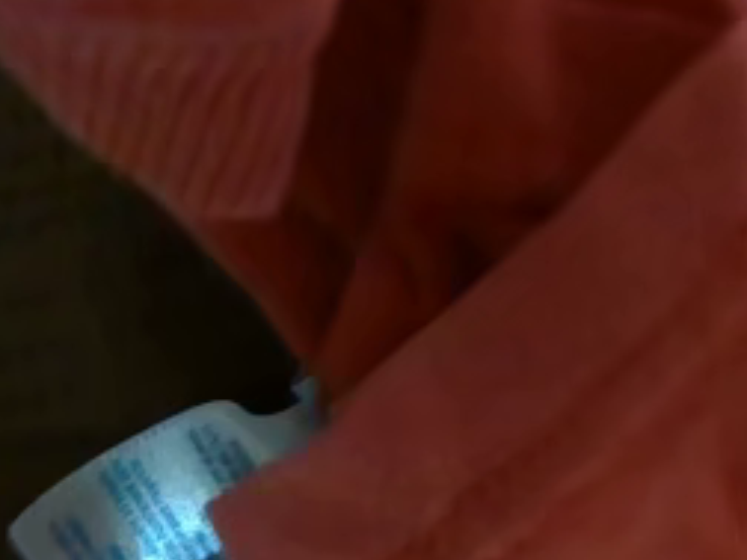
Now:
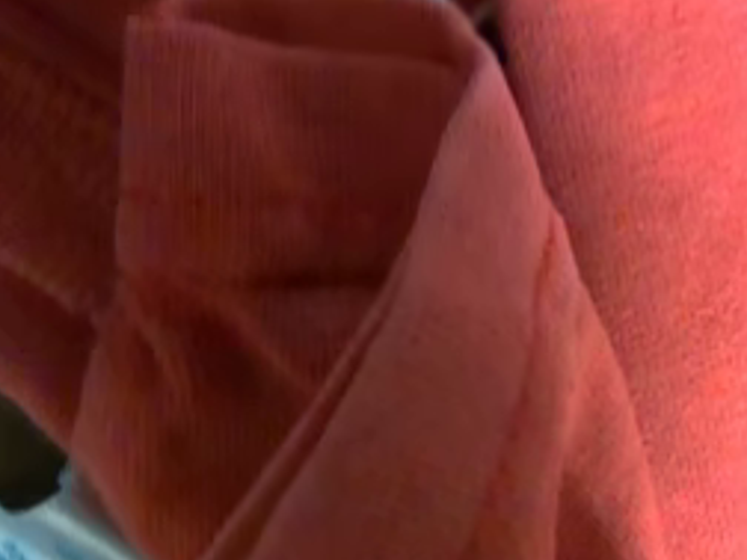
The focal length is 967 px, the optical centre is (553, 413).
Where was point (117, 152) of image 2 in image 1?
[409, 80]
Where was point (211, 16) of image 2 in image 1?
out of view
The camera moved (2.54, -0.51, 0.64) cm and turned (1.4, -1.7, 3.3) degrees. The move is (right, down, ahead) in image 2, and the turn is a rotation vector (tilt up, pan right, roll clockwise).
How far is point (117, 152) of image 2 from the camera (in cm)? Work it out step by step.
Same point in image 1: (409, 80)
Lens distortion: small
With the camera's turn undone = (409, 80) rotated by (-1.4, 1.7, -3.3) degrees = (421, 115)
Shift in x = 421 - 117 = 304 px
Pixels from centre = 421 - 553 = -132 px
Depth = (focal length * move right - pixels from centre * move ahead) / shift = (967 * 2.54 - (-132) * 0.64) / 304 = (2456.18 - (-84.48)) / 304 = 2540.66 / 304 = 8.4 cm
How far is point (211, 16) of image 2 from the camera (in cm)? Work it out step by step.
Same point in image 1: out of view, so can't triangulate
Depth ≈ 7.8 cm
